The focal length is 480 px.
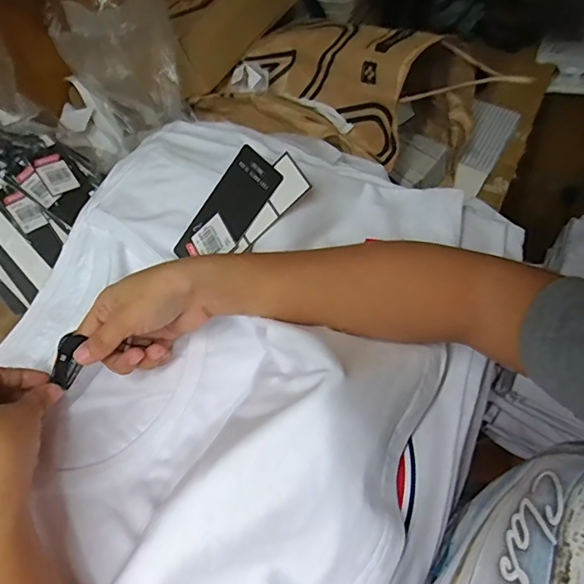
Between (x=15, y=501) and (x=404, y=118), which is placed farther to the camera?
(x=404, y=118)

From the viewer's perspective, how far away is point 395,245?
343 mm

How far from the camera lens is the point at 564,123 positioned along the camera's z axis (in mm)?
1003

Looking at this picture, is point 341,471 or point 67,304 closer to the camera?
point 341,471

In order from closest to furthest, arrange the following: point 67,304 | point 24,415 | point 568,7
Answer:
point 24,415
point 67,304
point 568,7

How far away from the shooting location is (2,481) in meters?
0.239

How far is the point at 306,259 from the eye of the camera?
1.113 feet

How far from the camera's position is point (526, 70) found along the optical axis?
2.800ft

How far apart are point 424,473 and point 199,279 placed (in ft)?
0.723

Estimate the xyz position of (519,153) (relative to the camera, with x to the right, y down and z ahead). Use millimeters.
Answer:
(325, -197, 693)

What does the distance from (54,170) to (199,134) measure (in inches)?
7.59

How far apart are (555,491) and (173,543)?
0.674 feet

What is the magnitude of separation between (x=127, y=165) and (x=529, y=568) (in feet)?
1.402

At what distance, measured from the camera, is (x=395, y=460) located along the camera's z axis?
1.092 ft

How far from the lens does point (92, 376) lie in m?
0.368

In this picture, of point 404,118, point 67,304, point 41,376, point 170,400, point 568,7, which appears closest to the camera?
point 41,376

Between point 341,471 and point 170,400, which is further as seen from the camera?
point 170,400

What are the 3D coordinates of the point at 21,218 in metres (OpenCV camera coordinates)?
(-0.286, -0.076, 0.506)

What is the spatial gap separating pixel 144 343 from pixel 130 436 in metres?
0.070

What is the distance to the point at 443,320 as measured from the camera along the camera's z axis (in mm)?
327

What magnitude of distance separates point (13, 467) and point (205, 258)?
16.9cm

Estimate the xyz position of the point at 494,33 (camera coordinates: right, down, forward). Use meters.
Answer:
(0.378, -0.480, 0.913)

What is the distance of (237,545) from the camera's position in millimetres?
267
